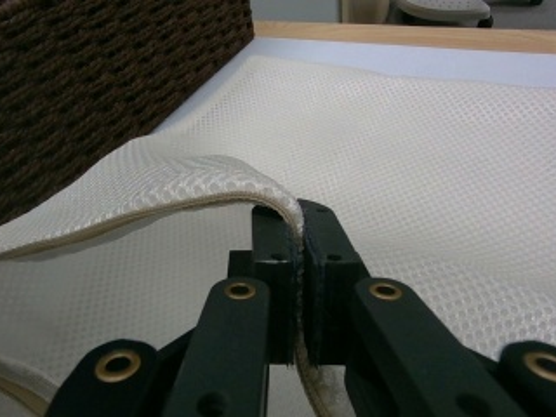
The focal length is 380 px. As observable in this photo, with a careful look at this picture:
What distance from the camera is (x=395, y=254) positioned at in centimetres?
19.0

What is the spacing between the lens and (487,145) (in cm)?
23.8

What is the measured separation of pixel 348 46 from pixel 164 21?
176 mm

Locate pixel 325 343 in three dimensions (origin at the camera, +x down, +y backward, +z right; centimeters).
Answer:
(2.8, -7.9, 1.0)

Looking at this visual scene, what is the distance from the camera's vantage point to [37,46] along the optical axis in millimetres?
213

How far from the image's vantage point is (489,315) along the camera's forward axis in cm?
14.8

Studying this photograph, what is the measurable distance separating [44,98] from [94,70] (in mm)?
40

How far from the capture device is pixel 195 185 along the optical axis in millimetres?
106

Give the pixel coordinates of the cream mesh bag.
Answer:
(445, 174)

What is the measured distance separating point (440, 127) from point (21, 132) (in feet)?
0.869

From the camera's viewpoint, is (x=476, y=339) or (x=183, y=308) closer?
(x=476, y=339)

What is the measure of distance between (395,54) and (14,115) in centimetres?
30.0

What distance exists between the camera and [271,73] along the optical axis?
1.090ft

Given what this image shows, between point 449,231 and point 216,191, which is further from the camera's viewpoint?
point 449,231

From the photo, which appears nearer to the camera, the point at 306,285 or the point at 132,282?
the point at 306,285

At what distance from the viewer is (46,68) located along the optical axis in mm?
221

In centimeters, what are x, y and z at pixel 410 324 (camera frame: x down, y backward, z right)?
(1.9, -6.2, 2.1)

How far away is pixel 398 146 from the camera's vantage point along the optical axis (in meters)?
0.251
